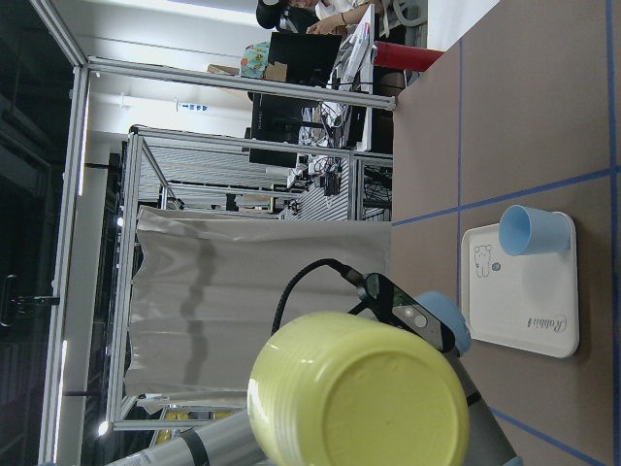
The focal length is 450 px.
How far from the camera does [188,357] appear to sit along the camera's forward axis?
1.813 meters

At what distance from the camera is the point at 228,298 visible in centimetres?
185.0

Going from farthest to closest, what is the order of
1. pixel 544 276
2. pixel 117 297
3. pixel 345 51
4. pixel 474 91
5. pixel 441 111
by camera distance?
pixel 345 51, pixel 117 297, pixel 441 111, pixel 474 91, pixel 544 276

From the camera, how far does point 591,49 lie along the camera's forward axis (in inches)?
25.89

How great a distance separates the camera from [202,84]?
1298mm

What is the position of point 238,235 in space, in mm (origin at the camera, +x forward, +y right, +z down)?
(1861, -305, 16)

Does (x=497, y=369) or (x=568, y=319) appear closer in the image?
(x=568, y=319)

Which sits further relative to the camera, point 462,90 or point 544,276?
point 462,90

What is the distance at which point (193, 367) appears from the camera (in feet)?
5.963

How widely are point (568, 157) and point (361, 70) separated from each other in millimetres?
1624

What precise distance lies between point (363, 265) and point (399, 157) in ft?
2.310

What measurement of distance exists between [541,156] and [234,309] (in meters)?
1.378

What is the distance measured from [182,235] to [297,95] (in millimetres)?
803

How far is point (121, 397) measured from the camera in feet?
5.826

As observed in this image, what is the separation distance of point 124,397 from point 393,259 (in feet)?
4.187

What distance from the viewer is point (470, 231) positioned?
3.083 ft

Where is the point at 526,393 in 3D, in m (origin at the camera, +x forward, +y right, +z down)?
(0.752, 0.360, 0.272)

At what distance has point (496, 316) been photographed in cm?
84.1

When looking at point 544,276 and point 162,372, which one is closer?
point 544,276

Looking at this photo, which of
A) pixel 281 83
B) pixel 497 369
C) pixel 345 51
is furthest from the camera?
pixel 345 51

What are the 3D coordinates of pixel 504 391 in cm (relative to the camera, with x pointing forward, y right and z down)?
(81.0, 34.7, 28.9)

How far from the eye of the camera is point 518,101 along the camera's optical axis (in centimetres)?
81.9

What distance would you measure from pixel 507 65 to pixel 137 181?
152.9 centimetres
